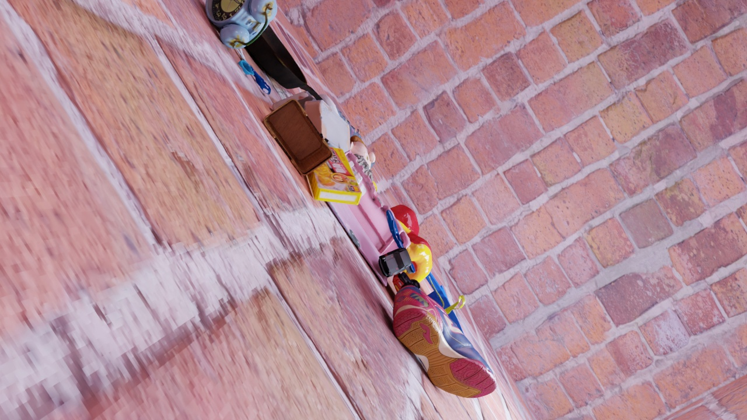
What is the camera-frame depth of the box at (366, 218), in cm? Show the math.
Opposite edges: (348, 153), (385, 284)
Physical span across the line of sight ≈ 25.7 cm
Apparent span = √((385 - 348)² + (284 - 153)²) = 136 px
Focal length ≈ 540 px
Distance from the camera = focal length × physical span / apparent span = 540 × 25.7 / 136 = 102.0 cm
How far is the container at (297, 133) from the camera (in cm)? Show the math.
Opposite edges: (277, 108), (318, 166)
Physical span across the line of sight ≈ 11.4 cm
Apparent span = √((318 - 277)² + (166 - 108)²) = 71 px
Distance from the camera = focal length × physical span / apparent span = 540 × 11.4 / 71 = 86.7 cm
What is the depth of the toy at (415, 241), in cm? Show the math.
Opposite edges: (401, 204), (421, 281)
Physical span across the line of sight ≈ 18.7 cm
Apparent span = √((421 - 401)² + (281 - 204)²) = 80 px
Distance from the camera = focal length × physical span / apparent span = 540 × 18.7 / 80 = 126.2 cm
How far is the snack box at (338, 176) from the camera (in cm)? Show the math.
Opposite edges: (334, 148), (334, 202)
Physical span across the line of sight ≈ 9.3 cm
Apparent span = 202 - 148 = 54 px
Distance from the camera = focal length × physical span / apparent span = 540 × 9.3 / 54 = 93.0 cm
